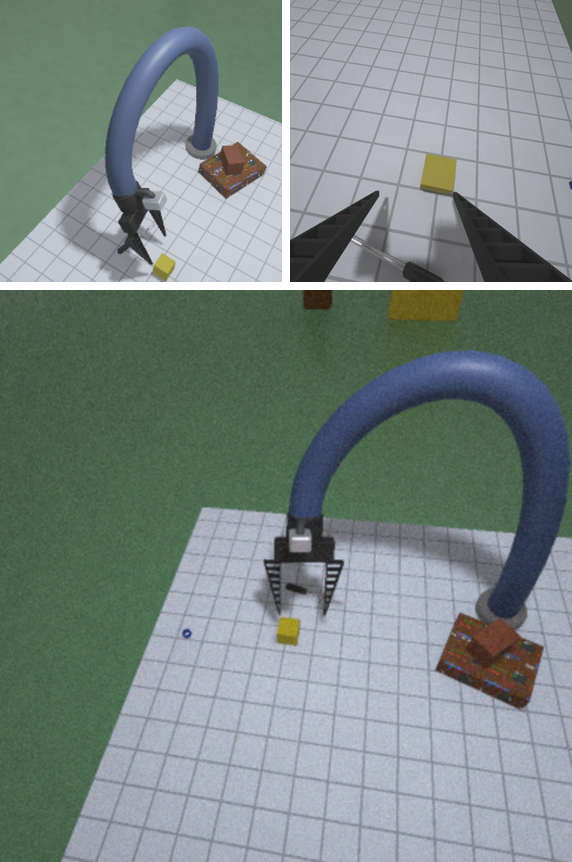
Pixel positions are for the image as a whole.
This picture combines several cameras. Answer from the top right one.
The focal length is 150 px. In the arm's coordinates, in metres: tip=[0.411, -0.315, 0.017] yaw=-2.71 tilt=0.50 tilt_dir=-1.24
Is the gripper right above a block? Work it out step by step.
Block: at (438, 174)
Going straight down, the gripper lands at: (415, 196)
Gap right in the image ≈ 0.026 m
Gap up in the image ≈ 0.022 m
Image right, in the arm's axes = (cos(yaw), sin(yaw)) = (cos(-2.71), sin(-2.71)) = (-0.908, -0.418)
Image up, in the arm's axes = (-sin(yaw), cos(yaw)) = (0.418, -0.908)
Move = gap right × image right + gap up × image up = 0.026 × (-0.908, -0.418) + 0.022 × (0.418, -0.908) = (-0.014, -0.031) m
New position = tip + move = (0.411, -0.315) + (-0.014, -0.031) = (0.397, -0.346) m
Length of the move = √((-0.014)² + (-0.031)²) = 0.034 m
Lined up (within 0.02 m)? 0.034 ≥ 0.02, so no
